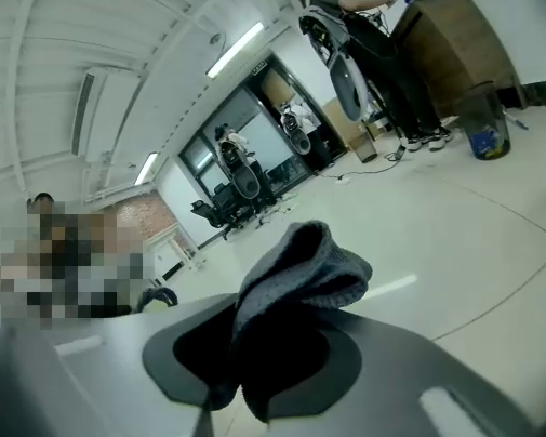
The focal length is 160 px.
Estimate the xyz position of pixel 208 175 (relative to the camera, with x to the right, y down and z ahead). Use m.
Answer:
(-1.757, -1.171, 4.156)

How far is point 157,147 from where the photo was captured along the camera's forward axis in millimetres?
3483

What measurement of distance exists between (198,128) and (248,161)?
2944 mm

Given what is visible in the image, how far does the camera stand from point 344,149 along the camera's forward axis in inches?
117.70

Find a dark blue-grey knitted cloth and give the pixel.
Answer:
(303, 268)

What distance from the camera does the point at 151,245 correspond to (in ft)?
5.88

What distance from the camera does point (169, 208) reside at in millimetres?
4674

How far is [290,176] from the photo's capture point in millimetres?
3594

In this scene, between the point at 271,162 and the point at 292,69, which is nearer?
the point at 292,69

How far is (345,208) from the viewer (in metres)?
0.95

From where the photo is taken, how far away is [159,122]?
2805 mm

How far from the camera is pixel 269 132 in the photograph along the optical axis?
10.959ft

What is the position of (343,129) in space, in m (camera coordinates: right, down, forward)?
(1.270, -1.568, 2.601)

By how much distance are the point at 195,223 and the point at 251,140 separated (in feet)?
9.40

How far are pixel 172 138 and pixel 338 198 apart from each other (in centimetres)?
443.1

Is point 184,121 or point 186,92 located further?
point 184,121

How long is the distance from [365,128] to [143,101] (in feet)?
12.67

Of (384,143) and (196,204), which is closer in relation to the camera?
(384,143)
